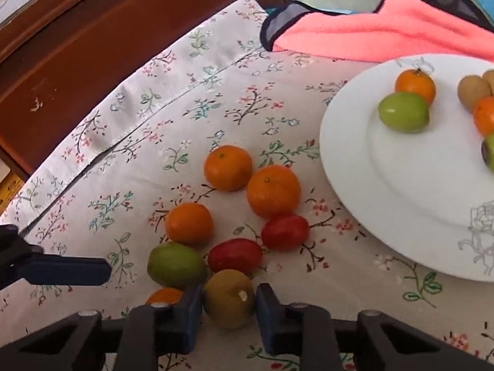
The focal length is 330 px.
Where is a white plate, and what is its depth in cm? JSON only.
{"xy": [431, 224], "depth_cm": 15.1}
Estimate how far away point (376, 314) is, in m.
0.086
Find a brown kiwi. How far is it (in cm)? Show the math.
Position in the image: (229, 298)
Edges: (227, 269), (231, 330)
Apparent span = √((231 - 227)² + (330 - 269)²) = 61 px
Physical span ≈ 2.7 cm
Depth = focal length · physical span / apparent span = 330 · 2.7 / 61 = 14.6 cm
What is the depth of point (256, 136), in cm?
25.2
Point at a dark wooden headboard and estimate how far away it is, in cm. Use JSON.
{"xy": [125, 15], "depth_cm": 31.4}
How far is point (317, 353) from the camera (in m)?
0.070
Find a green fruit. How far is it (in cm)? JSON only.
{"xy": [176, 264], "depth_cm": 18.3}
